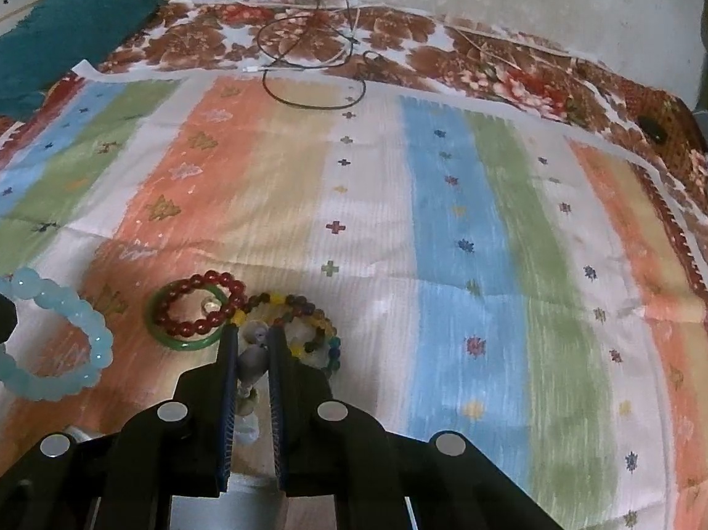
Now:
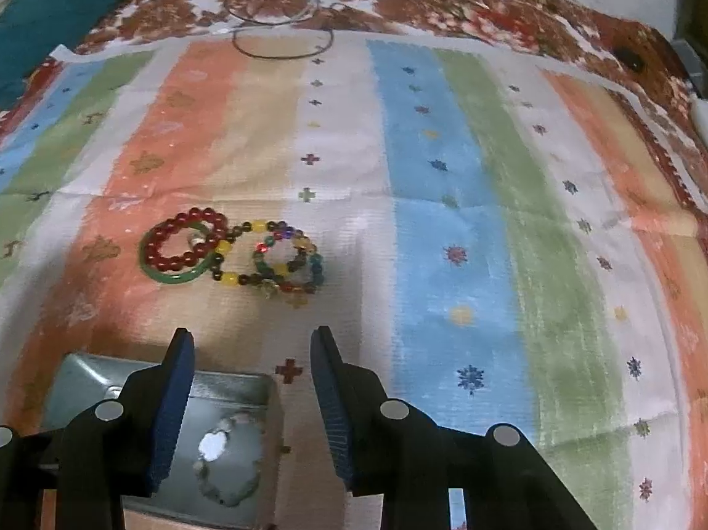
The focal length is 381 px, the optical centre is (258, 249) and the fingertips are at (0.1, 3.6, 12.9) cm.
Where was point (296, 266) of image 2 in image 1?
[313, 348]
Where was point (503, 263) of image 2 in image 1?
[519, 357]
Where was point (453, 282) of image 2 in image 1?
[469, 375]
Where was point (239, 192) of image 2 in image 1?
[258, 257]
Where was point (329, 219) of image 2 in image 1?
[350, 299]
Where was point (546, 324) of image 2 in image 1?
[553, 420]
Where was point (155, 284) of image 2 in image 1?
[163, 349]
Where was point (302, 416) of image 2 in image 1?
[306, 505]
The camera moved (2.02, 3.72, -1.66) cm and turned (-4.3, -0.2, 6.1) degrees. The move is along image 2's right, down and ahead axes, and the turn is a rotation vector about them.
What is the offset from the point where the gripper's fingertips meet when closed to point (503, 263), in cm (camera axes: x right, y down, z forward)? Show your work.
Match in image 1: (519, 357)
Lens distortion: too large to triangulate
Depth ≈ 28.7 cm
Right of the camera ≈ 21.7 cm
Down from the camera ≈ 1.2 cm
Offset = (right, down, depth) − fingertips = (21.7, 1.2, 28.7) − (0.1, 3.6, 12.9) = (21.6, -2.4, 15.8) cm
Between the fingers? no
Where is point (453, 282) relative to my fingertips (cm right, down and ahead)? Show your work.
Match in image 1: (469, 375)
Lens distortion: too large to triangulate
Depth ≈ 28.5 cm
Right of the camera ≈ 16.1 cm
Down from the camera ≈ 2.7 cm
Offset = (right, down, depth) − fingertips = (16.1, 2.7, 28.5) − (0.1, 3.6, 12.9) = (16.0, -0.9, 15.6) cm
Between the fingers? no
